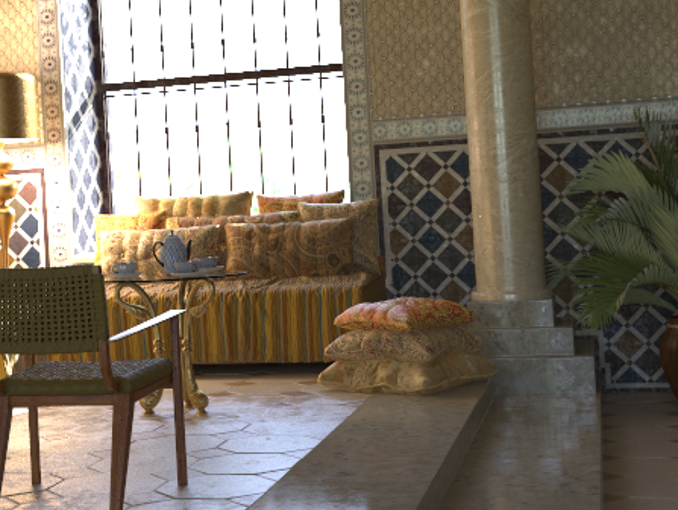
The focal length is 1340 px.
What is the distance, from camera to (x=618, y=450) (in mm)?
9577

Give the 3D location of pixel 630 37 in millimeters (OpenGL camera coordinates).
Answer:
(2518, 1904, -12046)

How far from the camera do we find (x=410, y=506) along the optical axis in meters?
6.44

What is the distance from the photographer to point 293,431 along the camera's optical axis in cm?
859

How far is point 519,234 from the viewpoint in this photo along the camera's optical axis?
449 inches

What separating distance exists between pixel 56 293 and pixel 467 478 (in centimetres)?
281

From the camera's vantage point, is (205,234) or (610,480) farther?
(205,234)

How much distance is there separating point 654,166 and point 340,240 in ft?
9.16

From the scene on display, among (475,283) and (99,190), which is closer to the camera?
(475,283)

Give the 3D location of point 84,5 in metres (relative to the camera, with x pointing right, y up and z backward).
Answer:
(-2.64, 2.60, -13.73)

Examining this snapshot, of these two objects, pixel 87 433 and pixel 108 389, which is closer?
pixel 108 389

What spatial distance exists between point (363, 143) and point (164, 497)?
6273 mm

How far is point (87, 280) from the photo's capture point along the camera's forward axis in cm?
631

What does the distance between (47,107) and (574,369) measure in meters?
5.67

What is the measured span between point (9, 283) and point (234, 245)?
5.70 meters

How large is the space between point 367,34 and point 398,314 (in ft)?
11.3

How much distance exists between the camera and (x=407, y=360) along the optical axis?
1014cm

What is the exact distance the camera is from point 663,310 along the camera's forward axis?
1213 cm

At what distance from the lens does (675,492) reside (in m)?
8.21

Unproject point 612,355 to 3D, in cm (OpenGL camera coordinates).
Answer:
(237, -88, -1223)

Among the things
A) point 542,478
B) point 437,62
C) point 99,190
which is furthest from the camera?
point 99,190

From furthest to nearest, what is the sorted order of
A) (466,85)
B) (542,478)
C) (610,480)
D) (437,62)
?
1. (437,62)
2. (466,85)
3. (610,480)
4. (542,478)

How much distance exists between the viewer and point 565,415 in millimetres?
9988
